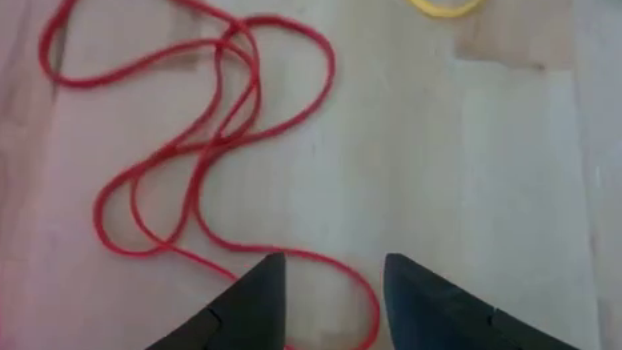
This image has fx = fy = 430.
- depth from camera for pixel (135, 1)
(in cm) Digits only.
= 14.8
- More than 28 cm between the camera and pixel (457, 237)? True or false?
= false
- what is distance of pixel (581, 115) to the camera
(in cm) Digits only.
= 15.3
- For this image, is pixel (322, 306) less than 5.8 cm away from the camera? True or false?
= false
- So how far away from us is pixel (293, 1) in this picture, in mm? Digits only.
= 154
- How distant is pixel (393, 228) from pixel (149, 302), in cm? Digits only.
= 7.7
